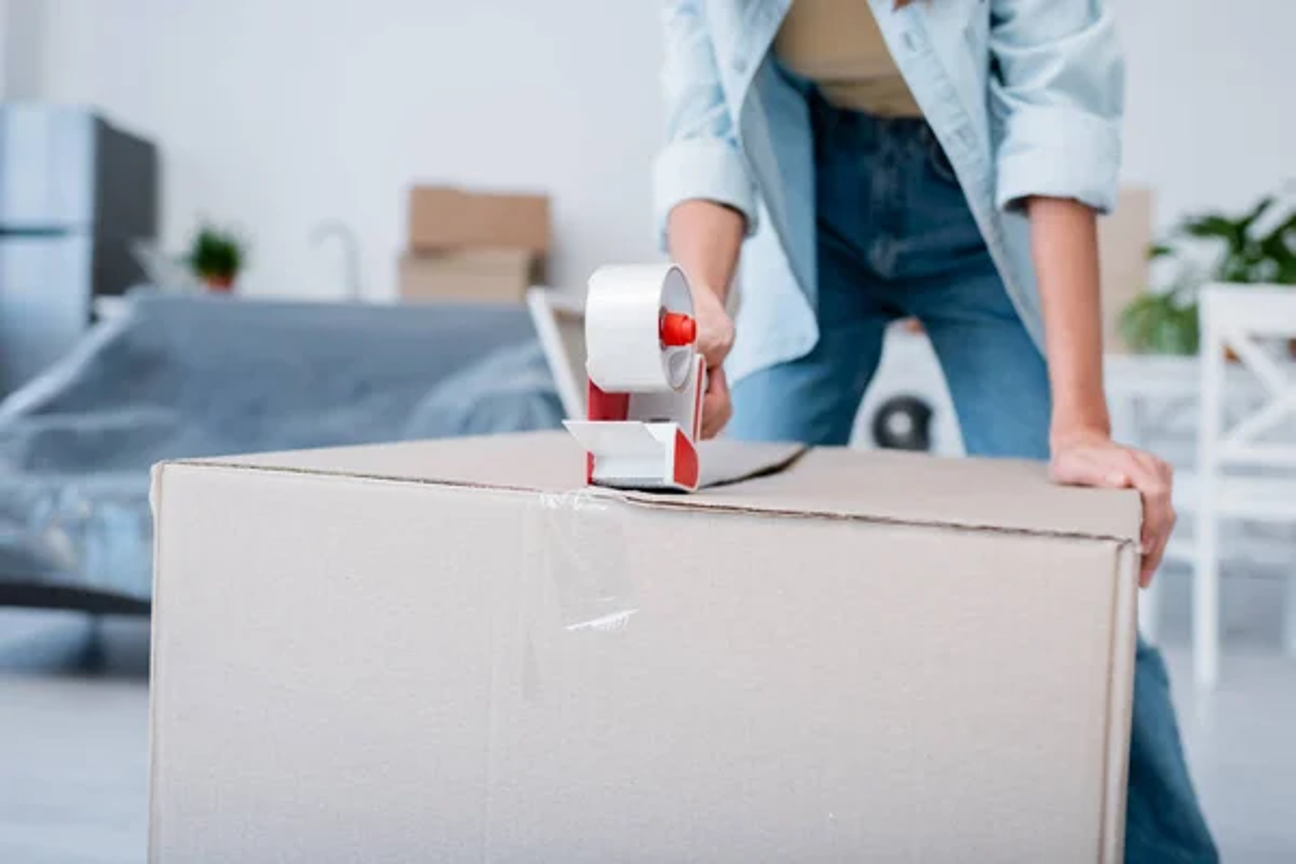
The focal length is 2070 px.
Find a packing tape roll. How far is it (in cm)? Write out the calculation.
Location: (636, 329)
Edges: (633, 392), (638, 266)
Apparent size = sqrt((638 - 633)^2 + (392 - 266)^2) = 126 px
Actual size: about 10.1 cm
Distance from the camera = focal length * actual size / apparent size = 2070 * 10.1 / 126 = 165.9 cm
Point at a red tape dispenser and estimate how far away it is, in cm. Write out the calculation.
Location: (642, 381)
Edges: (640, 266), (642, 489)
Apparent size = sqrt((642 - 640)^2 + (489 - 266)^2) = 223 px
Actual size: about 17.9 cm
Distance from the camera = focal length * actual size / apparent size = 2070 * 17.9 / 223 = 166.2 cm
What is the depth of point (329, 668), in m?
1.634
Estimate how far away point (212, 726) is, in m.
1.659
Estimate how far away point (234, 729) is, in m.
1.655
